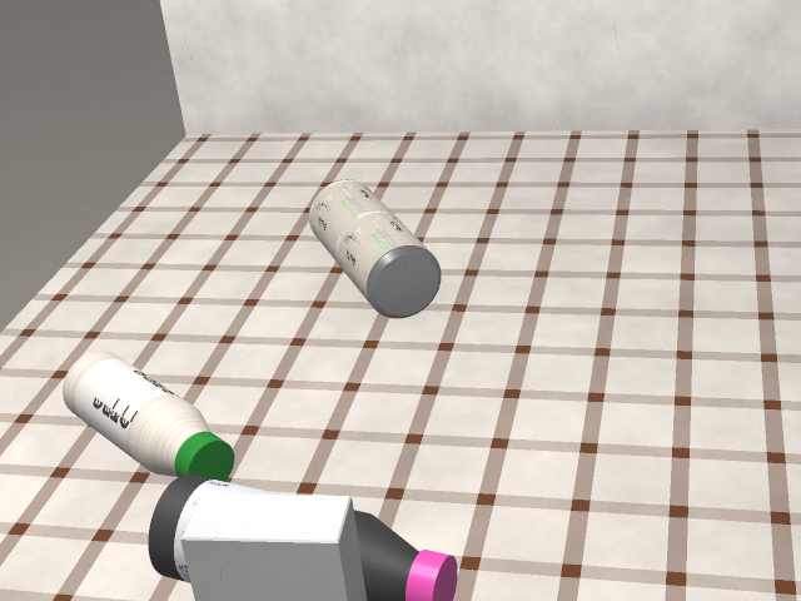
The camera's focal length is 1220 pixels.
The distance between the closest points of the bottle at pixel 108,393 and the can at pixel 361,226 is 152 mm.
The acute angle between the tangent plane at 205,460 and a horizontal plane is 90°.
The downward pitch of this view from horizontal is 29°.
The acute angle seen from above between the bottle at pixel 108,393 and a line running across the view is 48°.
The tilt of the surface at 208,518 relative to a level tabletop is 0°.
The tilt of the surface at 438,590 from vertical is 2°.
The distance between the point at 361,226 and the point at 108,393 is 220 mm.
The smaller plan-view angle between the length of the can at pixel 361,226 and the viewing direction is 18°.
